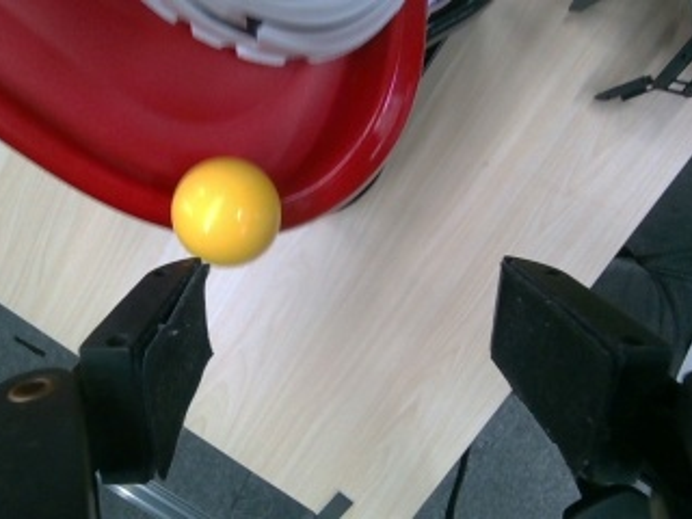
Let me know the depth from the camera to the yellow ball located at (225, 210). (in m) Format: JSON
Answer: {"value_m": 0.122}
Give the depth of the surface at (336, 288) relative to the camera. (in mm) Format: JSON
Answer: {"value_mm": 481}
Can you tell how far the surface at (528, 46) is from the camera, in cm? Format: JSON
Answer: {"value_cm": 44.4}
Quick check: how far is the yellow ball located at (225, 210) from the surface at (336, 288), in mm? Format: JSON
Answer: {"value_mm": 361}
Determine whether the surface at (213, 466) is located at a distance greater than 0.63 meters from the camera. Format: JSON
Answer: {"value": true}
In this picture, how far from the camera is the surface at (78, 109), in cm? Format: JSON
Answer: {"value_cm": 13.6}
